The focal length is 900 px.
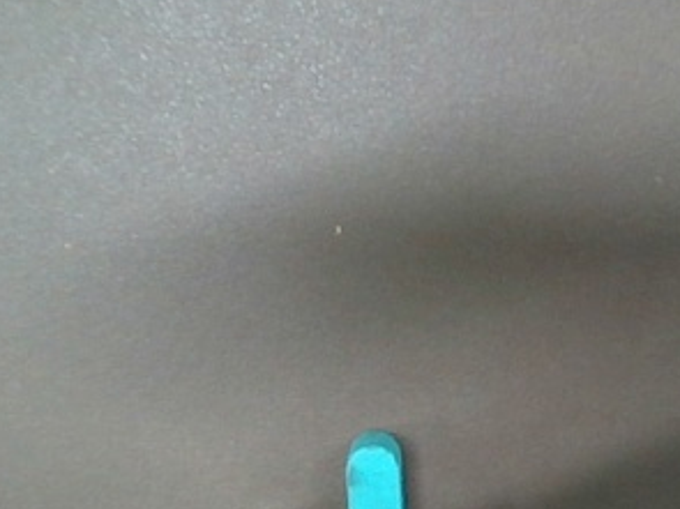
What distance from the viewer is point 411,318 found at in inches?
5.85

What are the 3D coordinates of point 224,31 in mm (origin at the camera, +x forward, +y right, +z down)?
(146, -18, -36)

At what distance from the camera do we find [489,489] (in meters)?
0.151

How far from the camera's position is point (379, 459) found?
0.145 metres

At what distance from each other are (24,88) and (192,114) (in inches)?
1.11

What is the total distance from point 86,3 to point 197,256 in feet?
0.147

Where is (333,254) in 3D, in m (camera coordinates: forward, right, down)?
(0.149, -0.001, 0.000)

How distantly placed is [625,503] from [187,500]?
75mm

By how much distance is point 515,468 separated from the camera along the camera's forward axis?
15.0 centimetres

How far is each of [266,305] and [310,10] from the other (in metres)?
0.049

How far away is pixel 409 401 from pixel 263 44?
0.209 ft

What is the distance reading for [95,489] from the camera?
6.26 inches

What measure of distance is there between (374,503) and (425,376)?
0.073ft

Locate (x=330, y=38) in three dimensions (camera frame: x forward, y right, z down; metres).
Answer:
(0.144, -0.001, -0.035)

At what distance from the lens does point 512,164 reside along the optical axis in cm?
14.3

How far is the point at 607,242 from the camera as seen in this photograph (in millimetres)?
143

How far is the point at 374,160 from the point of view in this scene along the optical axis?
0.478 feet

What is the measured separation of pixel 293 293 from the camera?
150mm
